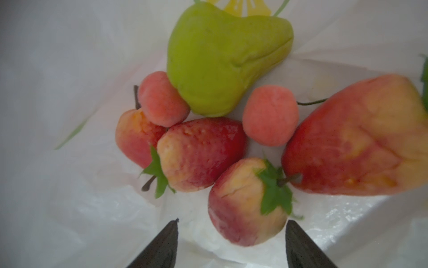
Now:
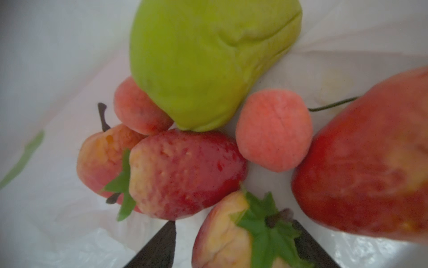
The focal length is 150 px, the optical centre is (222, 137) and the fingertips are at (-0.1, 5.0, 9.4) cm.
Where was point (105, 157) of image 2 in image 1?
[139, 128]
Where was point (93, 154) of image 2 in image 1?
[130, 124]
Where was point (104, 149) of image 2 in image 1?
[139, 121]
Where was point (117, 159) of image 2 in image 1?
[148, 130]
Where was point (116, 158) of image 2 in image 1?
[147, 129]
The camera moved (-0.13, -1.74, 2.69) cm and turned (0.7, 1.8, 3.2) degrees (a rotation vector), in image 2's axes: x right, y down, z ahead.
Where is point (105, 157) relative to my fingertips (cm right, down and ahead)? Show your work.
In image 1: (139, 128)
Lens distortion: small, but non-square pixels can throw off triangulation
Depth by eye: about 8.6 cm
Right of the camera = (x - centre x) * depth / focal length = (105 - 222) * 8.6 / 150 = -6.7 cm
Down from the camera = (y - centre y) * depth / focal length = (157 - 137) * 8.6 / 150 = 1.1 cm
From the fingertips = (right, down, depth) - fingertips = (-6.7, 1.1, 8.6) - (-0.1, 5.0, 9.4) = (-6.6, -3.9, -0.8) cm
Is that point where the fingertips would close? no
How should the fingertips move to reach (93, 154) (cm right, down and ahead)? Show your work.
In image 1: (130, 124)
Lens distortion: small
Without the rotation = (130, 124) rotated by (-0.7, -1.8, -3.2) degrees = (123, 131)
Parallax in x = 123 - 93 = 30 px
Pixels from centre = 123 - 222 = -99 px
Depth = (focal length * move right - pixels from centre * move ahead) / parallax = (150 * (-0.13) - (-99) * 2.69) / 30 = (-19.5 - (-266.31)) / 30 = 246.81 / 30 = 8.2 cm
Right of the camera = (x - centre x) * depth / focal length = (93 - 222) * 8.2 / 150 = -7.1 cm
Down from the camera = (y - centre y) * depth / focal length = (154 - 137) * 8.2 / 150 = 0.9 cm
From the fingertips = (right, down, depth) - fingertips = (-7.1, 0.9, 8.2) - (-0.1, 5.0, 9.4) = (-7.0, -4.1, -1.2) cm
Is that point where the fingertips would close? no
